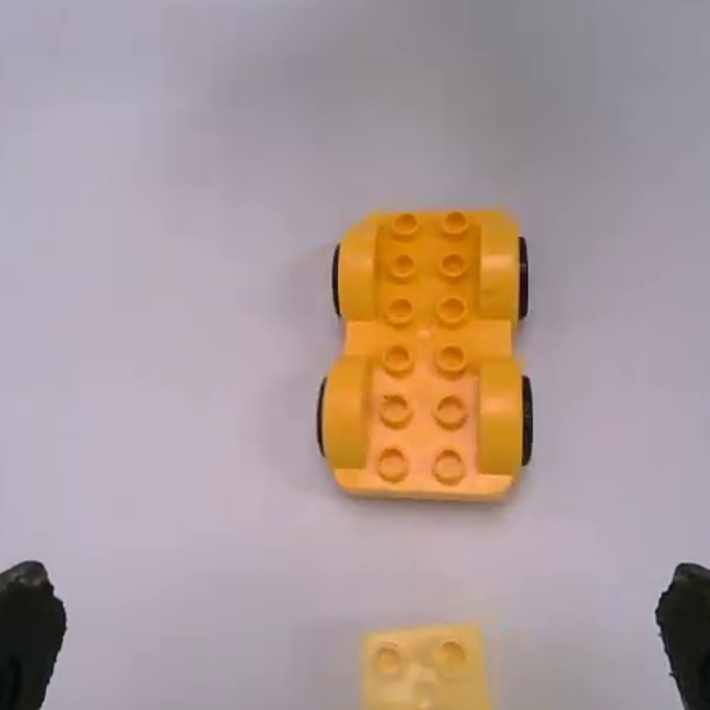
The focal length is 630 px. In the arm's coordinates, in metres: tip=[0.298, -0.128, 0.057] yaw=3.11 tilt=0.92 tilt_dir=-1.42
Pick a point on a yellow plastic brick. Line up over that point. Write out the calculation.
Yellow plastic brick: pixel (427, 702)
Going straight down, the gripper lands at: (427, 626)
Error right in the image ~ 0.000 m
Error up in the image ~ -0.018 m
Image right, in the arm's axes = (cos(yaw), sin(yaw)) = (cos(3.11), sin(3.11)) = (-1.000, 0.032)
Image up, in the arm's axes = (-sin(yaw), cos(yaw)) = (-0.032, -1.000)
Move = error right * image right + error up * image up = 0.000 * (-1.000, 0.032) + (-0.018) * (-0.032, -1.000) = (0.001, 0.018) m
Goal = tip + move = (0.298, -0.128) + (0.001, 0.018) = (0.299, -0.110) m
Distance to move = sqrt(0.001**2 + 0.018**2) = 0.018 m
Lined up before moving (within 0.02 m)? 0.018 < 0.02, so yes
